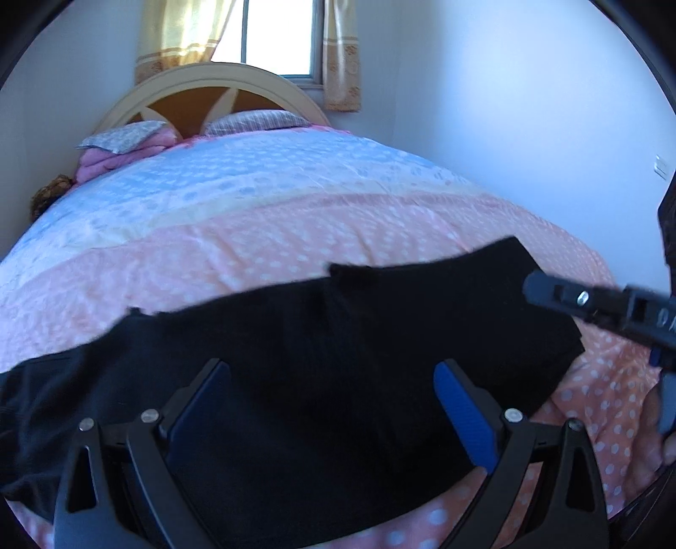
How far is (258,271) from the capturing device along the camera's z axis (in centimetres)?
22.8

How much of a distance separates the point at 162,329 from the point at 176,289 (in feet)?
0.22

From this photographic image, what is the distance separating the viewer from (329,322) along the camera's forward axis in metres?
0.17

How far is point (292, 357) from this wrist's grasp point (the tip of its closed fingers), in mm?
29

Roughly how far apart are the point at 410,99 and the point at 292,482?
2192mm

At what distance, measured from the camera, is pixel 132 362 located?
13.6 cm

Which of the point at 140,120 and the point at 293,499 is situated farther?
the point at 140,120

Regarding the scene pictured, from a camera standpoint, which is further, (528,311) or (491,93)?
(491,93)

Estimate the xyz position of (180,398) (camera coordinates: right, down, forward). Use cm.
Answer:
(-5.2, 3.8, 7.3)

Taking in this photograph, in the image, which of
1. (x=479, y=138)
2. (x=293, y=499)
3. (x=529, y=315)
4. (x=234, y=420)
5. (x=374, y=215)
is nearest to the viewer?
(x=293, y=499)

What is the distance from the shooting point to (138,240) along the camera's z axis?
0.30 metres

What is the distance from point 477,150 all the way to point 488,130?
0.507ft

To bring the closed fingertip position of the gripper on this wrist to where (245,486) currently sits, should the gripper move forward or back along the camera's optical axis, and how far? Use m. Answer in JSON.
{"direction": "back", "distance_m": 0.038}

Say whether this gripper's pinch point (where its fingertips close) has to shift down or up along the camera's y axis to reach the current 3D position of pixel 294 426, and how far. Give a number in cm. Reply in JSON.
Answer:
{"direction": "down", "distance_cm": 3.6}

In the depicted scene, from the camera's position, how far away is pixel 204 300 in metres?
0.20

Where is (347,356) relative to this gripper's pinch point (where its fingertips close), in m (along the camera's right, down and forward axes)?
(0.010, 0.005, 0.017)

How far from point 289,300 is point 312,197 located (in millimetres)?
267

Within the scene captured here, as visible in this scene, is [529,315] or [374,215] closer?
[529,315]

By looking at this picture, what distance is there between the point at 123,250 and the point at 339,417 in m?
0.36

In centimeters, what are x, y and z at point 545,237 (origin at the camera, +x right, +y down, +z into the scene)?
(39.6, -9.3, 34.7)

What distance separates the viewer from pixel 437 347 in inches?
6.04

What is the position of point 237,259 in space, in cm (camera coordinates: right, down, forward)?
(-9.3, -2.9, 24.5)

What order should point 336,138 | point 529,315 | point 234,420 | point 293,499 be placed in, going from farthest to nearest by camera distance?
point 336,138 → point 529,315 → point 234,420 → point 293,499

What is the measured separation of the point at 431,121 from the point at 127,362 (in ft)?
6.54

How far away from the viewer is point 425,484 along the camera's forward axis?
0.321ft

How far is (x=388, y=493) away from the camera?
0.09 metres

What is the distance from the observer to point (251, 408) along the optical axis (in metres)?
0.12
